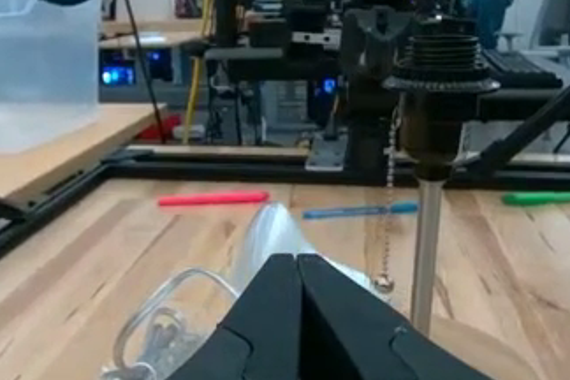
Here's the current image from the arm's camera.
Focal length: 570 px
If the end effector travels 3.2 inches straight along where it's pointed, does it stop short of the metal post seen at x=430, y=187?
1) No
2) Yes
2)
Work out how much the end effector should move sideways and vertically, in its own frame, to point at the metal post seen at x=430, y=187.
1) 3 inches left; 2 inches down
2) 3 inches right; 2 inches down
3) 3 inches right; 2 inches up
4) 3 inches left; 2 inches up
2)
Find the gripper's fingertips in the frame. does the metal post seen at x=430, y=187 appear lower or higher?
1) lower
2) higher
2)
